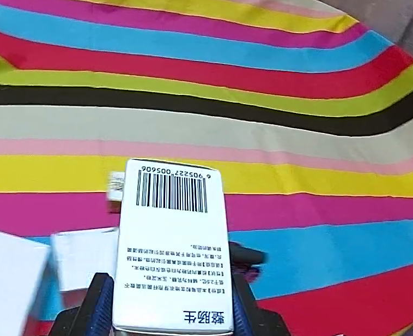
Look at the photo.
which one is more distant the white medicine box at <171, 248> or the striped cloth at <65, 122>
the striped cloth

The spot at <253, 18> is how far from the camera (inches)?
23.7 inches

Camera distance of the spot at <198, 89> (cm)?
45.5 centimetres

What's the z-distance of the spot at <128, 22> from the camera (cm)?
50.3 centimetres

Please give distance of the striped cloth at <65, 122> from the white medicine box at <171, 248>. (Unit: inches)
10.0 inches

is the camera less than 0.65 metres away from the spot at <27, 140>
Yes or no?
yes

